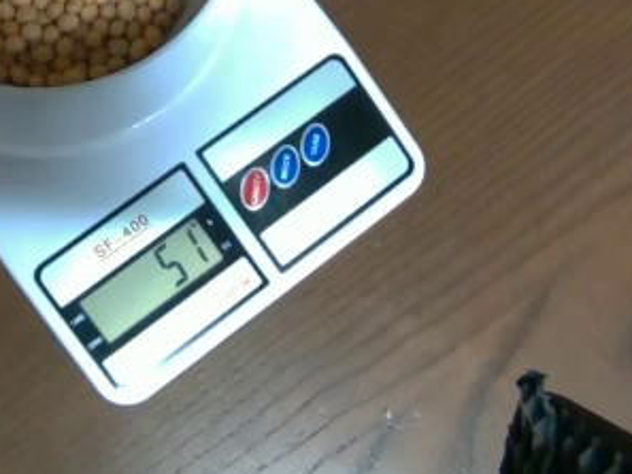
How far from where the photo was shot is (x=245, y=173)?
0.834ft

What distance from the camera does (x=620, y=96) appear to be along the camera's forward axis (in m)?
0.319

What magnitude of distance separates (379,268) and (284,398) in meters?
0.063

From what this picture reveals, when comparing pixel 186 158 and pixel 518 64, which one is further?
pixel 518 64

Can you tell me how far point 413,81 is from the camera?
0.295 meters

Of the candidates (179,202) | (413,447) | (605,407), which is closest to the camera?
(179,202)

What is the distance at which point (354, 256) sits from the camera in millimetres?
283

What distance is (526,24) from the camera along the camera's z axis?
31.0 cm

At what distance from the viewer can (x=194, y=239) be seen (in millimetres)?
249

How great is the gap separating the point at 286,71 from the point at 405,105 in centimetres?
5.9

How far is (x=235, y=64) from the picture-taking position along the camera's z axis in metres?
0.252

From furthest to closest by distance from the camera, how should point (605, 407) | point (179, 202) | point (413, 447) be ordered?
point (605, 407) > point (413, 447) > point (179, 202)

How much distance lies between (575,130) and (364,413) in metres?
0.148

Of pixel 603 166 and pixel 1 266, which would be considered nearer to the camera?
pixel 1 266

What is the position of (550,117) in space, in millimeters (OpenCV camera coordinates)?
(96, -51, 309)

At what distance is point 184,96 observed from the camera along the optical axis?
0.795ft

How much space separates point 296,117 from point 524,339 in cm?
12.9

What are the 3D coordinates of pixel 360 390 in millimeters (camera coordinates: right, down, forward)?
(16, 59, 280)

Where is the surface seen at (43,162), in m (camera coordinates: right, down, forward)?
(-0.096, -0.026, 0.231)

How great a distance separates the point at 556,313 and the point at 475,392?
47 mm

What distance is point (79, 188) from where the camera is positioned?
0.235m

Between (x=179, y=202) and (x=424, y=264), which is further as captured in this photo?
(x=424, y=264)

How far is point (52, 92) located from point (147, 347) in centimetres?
9.8
